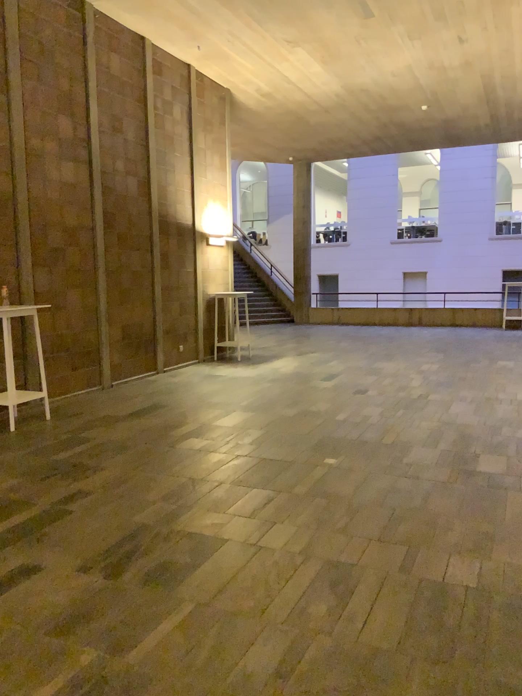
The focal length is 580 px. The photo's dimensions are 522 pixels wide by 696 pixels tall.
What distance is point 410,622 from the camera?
2.39m

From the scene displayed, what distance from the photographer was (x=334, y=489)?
386 centimetres

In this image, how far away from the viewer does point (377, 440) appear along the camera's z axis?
4848 millimetres

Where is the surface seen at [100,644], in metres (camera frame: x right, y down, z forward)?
(-0.63, 1.20, 2.27)

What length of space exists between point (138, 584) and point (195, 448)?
209 cm

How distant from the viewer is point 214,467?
4.34 meters

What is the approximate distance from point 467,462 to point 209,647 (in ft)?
8.81

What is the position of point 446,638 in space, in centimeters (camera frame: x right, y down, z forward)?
(73, 118, 228)

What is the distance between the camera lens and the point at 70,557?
2996 mm

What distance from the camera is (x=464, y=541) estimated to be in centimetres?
311

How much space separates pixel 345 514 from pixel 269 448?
4.47 ft

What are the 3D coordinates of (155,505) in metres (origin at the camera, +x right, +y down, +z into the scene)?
(-0.66, 1.04, 3.64)

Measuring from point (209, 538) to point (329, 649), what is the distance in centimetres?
111

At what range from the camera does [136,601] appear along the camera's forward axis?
8.47 ft

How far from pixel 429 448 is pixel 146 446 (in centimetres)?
232

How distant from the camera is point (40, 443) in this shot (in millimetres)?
4926

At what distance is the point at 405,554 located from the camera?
297 cm

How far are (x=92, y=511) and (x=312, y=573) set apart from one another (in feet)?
4.93
